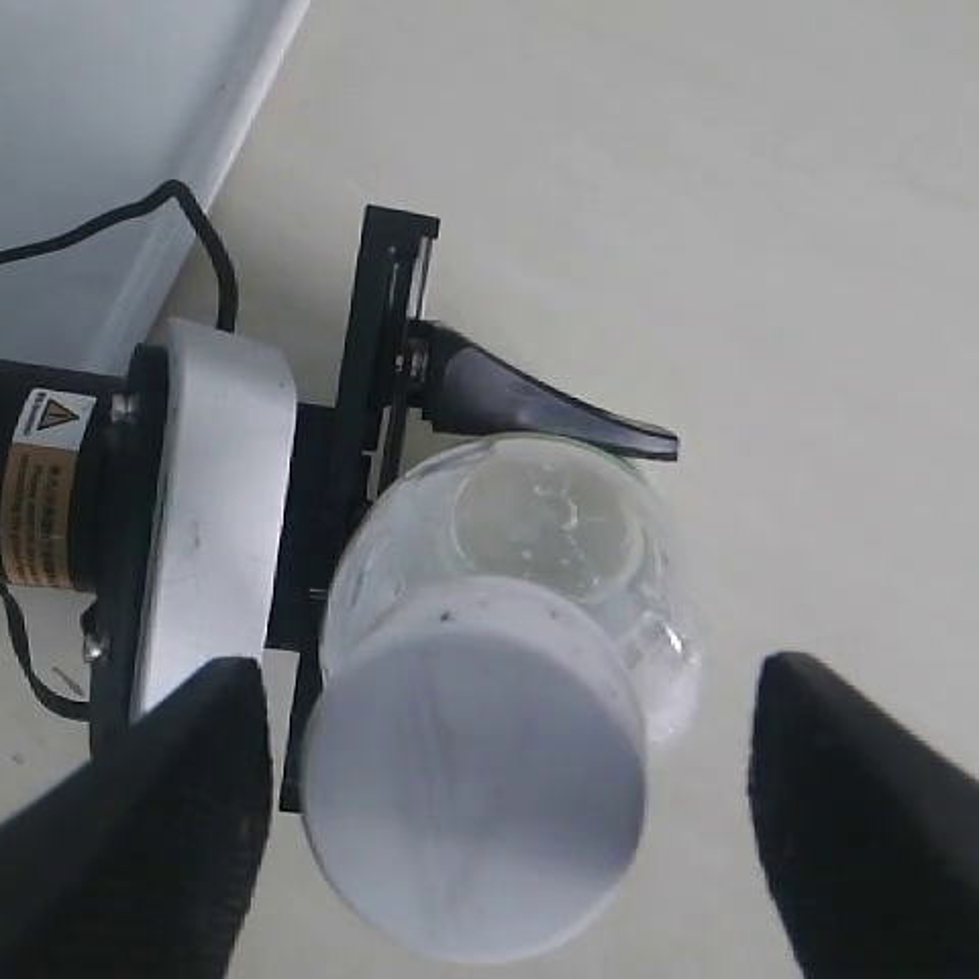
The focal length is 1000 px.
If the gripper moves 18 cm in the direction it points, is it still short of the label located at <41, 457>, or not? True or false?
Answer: False.
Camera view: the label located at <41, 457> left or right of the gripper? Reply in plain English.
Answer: The side of the gripper that the label located at <41, 457> is on is the left.
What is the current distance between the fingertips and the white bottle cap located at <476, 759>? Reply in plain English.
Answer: From the end effector fingertips to the white bottle cap located at <476, 759> it is 1.2 cm.
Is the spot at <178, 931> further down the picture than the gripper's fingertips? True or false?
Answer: True.
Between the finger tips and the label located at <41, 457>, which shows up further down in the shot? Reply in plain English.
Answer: In the shot, the finger tips appear further down.
